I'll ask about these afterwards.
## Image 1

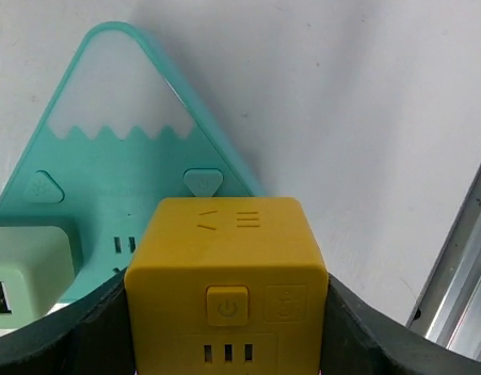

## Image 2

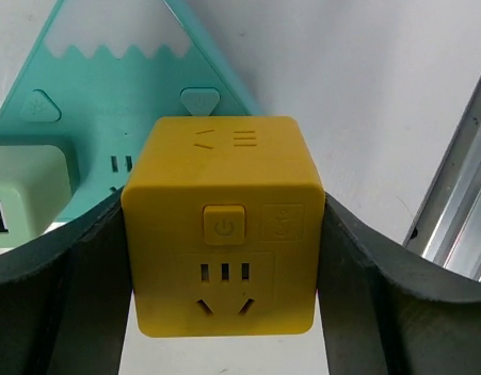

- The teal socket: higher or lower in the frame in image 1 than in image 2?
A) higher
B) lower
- B) lower
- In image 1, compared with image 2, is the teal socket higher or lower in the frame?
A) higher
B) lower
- B) lower
